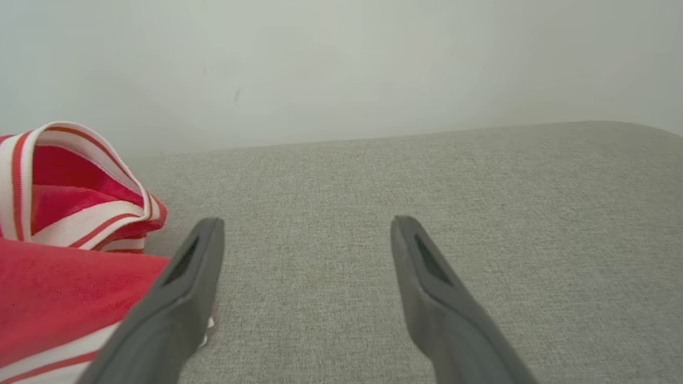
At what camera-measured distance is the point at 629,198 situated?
28.0cm

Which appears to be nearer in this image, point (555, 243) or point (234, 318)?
point (234, 318)

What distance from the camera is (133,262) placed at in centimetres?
17.6

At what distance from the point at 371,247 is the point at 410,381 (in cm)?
8.2

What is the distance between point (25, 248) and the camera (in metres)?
0.152

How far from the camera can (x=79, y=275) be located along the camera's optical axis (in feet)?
0.516

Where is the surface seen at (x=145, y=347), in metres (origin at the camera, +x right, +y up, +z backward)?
(-0.033, -0.026, -0.069)

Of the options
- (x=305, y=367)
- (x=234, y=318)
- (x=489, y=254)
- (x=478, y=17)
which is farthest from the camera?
(x=478, y=17)

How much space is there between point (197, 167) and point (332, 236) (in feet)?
0.517

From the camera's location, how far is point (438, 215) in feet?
0.876

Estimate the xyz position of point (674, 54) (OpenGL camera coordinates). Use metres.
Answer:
(0.382, 0.158, -0.485)

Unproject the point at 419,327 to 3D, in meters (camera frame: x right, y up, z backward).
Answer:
(0.016, -0.028, -0.088)

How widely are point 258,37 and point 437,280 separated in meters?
0.436

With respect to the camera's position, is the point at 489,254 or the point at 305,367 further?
the point at 489,254

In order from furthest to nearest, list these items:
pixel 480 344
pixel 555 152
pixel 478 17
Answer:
1. pixel 478 17
2. pixel 555 152
3. pixel 480 344

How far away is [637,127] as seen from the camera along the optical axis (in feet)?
1.306

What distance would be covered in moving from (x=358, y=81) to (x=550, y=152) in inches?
9.33

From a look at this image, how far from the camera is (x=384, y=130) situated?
530 mm

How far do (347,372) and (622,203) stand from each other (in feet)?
0.694

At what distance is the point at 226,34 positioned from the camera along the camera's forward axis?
1.514ft

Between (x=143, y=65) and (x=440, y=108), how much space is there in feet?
1.177

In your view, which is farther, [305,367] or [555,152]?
[555,152]

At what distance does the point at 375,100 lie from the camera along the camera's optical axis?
50.9cm
